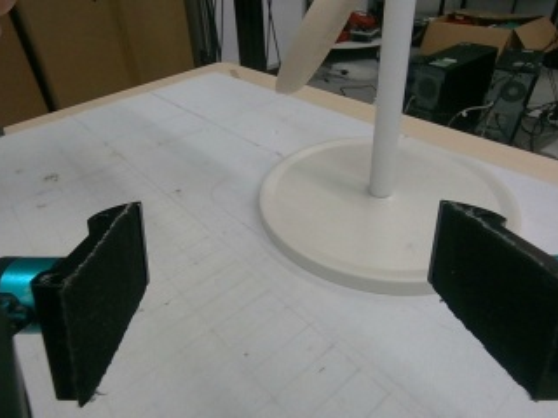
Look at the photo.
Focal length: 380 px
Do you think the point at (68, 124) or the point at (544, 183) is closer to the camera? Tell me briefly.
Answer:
I'd say the point at (544, 183).
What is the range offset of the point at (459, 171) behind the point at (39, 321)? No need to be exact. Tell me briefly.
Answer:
by 29 cm
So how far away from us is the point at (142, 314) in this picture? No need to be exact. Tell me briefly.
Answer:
That's 25 cm.
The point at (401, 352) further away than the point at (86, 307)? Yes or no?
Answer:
Yes.
